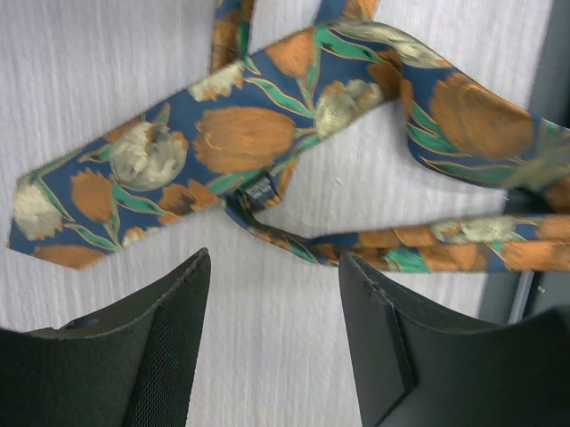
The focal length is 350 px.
1. For a two-finger grasp, how wide is the orange flower @ 484,124? Use cm.
3.3
2. What's the camera's distance to the orange flower @ 484,124? Use cm.
18.0
